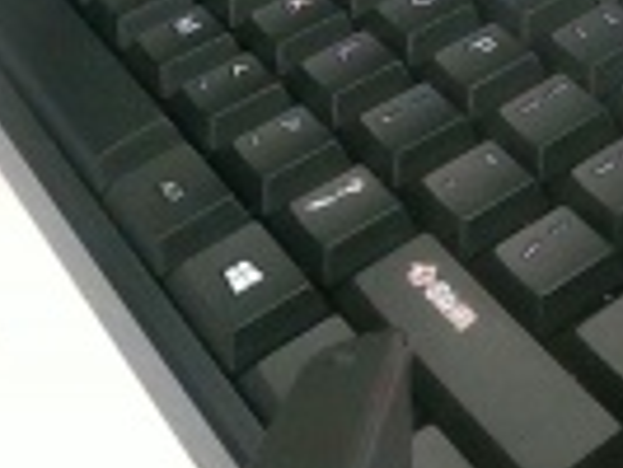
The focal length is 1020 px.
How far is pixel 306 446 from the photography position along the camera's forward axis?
0.259 feet

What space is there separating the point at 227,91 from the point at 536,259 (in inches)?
2.66

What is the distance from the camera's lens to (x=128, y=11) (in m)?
0.210

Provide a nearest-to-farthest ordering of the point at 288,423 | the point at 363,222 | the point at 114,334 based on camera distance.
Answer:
1. the point at 288,423
2. the point at 363,222
3. the point at 114,334

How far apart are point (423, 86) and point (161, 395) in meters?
0.067

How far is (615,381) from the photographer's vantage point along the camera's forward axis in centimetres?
13.2

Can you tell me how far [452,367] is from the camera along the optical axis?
139 mm

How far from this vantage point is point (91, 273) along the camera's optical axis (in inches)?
7.37

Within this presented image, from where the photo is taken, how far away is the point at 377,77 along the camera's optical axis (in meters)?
0.182

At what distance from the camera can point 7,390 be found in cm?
17.7

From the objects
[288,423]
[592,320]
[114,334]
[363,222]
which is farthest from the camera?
[114,334]

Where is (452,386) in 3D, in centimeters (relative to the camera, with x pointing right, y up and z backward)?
(1.9, -2.1, -13.6)

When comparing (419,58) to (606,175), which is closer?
(606,175)

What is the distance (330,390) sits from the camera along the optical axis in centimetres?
8.8

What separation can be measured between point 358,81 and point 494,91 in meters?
0.024

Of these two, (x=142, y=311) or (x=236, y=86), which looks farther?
(x=236, y=86)

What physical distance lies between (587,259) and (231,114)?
0.069 metres

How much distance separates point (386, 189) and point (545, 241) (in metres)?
0.032

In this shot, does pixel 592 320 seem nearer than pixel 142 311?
Yes

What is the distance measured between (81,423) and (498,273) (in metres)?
0.071

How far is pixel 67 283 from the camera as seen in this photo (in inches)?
7.55

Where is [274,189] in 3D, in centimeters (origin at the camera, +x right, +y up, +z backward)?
(-0.5, 0.7, -17.0)

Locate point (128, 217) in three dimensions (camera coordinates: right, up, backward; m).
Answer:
(-0.028, 0.002, -0.174)
